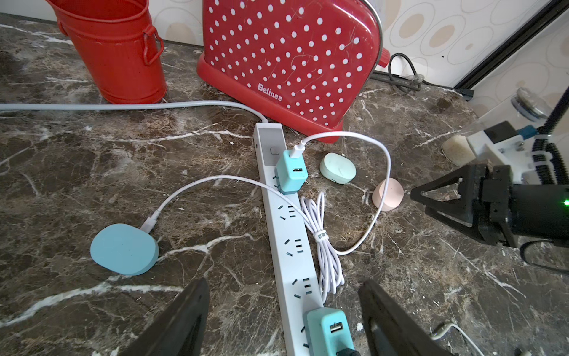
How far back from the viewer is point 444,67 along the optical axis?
0.641 m

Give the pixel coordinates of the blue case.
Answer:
(124, 250)

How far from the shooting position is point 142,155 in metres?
0.274

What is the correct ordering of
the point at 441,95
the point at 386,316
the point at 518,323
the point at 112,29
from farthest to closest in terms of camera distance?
the point at 441,95 → the point at 518,323 → the point at 112,29 → the point at 386,316

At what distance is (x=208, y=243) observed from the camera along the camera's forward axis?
247mm

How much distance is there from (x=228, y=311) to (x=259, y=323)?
0.125 ft

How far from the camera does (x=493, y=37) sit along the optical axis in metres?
0.569

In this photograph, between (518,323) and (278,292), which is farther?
(518,323)

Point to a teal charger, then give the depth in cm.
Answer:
(290, 172), 23.5 cm

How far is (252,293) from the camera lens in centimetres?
23.6

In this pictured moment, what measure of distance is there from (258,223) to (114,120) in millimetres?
249

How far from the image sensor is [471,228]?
10.71 inches

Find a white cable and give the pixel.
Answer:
[389, 168]

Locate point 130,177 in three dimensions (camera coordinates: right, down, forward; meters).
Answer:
(-0.195, 0.000, 0.257)

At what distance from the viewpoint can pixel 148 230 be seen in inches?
9.07

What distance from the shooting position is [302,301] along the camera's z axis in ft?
0.718

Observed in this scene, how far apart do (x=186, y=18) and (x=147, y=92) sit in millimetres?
207

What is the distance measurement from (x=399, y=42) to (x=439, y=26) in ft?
0.331

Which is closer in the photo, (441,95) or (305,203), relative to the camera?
(305,203)

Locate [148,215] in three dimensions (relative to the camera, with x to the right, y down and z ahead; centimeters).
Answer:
(-16.3, 4.3, 24.3)
